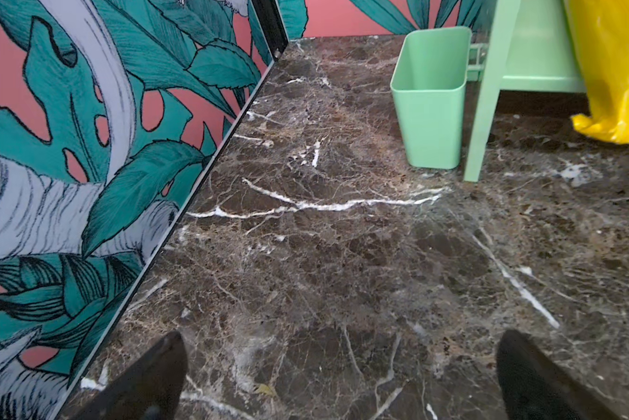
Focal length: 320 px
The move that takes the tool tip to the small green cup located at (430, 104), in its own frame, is 3.1 in to the right, 0.5 in up and 7.7 in forward.
